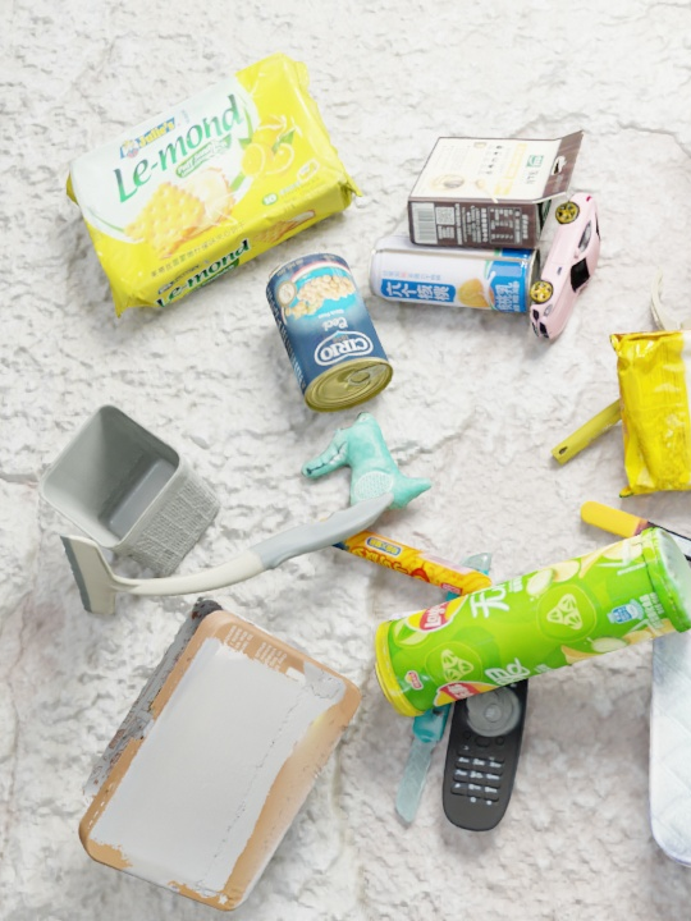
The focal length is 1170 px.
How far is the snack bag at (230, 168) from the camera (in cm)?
102.8
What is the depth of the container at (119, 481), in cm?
92.1
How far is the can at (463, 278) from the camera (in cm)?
95.7
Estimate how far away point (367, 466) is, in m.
0.920
